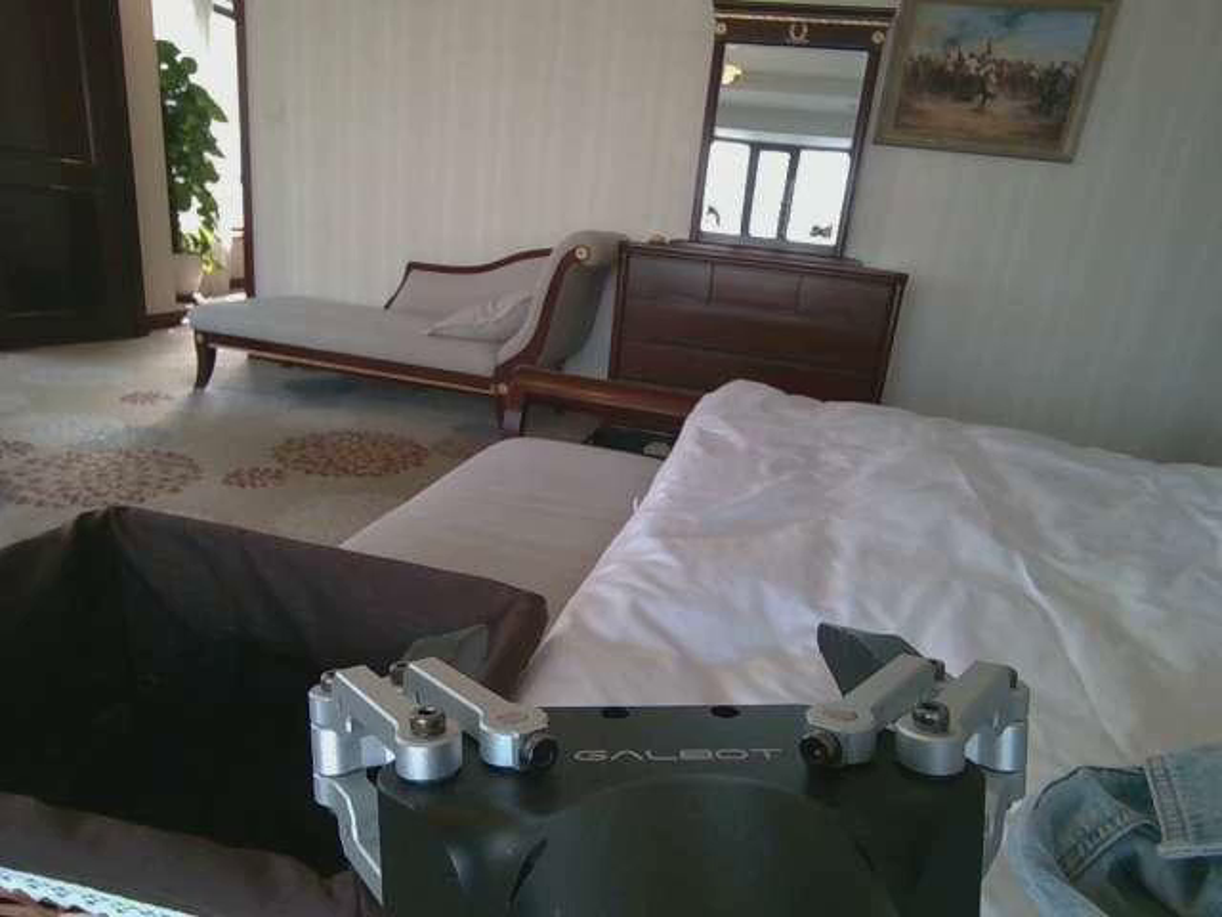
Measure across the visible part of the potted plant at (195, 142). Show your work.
Real span ≈ 133.0 cm
Edge pixels: (189, 57), (205, 269)
Span in pixels = √((205 - 189)² + (269 - 57)²) = 213 px
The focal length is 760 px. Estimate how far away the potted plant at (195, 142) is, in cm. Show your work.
Distance from the camera = focal length · real span / span in pixels = 760 · 133.0 / 213 = 474.6 cm
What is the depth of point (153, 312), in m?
4.580
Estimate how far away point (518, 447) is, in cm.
168.0
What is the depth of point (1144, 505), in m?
1.213
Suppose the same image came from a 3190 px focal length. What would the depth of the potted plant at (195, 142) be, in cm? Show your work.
Distance from the camera = focal length · real span / span in pixels = 3190 · 133.0 / 213 = 1991.9 cm
